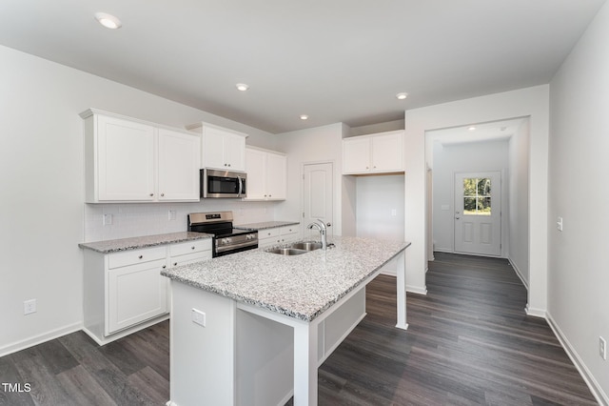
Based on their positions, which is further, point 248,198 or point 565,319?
point 248,198

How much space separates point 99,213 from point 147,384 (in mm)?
1851

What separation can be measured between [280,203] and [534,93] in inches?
161

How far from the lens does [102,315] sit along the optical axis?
242 cm

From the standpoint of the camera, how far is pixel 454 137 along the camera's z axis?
17.9 feet

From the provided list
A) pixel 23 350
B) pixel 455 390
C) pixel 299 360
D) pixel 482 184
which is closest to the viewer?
pixel 299 360

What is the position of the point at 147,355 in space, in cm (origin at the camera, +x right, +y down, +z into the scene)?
(-136, 131, 227)

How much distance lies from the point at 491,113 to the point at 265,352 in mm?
3689

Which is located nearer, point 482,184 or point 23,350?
point 23,350

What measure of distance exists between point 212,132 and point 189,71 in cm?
101

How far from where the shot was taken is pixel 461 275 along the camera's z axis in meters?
4.56

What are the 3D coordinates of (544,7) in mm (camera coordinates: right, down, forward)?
(1636, -1331, 1780)

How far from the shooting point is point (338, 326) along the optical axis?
245 cm

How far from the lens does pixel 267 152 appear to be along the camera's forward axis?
15.4ft

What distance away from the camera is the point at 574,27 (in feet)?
6.54

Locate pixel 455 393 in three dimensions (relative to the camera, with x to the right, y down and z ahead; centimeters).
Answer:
(106, 133, 184)

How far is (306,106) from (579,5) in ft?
8.72

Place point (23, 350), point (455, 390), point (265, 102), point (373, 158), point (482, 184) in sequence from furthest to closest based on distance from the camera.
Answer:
point (482, 184) > point (373, 158) > point (265, 102) > point (23, 350) > point (455, 390)

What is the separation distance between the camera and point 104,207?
286 centimetres

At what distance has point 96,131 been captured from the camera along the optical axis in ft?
8.38

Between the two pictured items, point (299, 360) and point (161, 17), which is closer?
point (299, 360)

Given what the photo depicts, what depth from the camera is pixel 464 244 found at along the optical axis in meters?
6.24

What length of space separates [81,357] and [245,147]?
3.11m
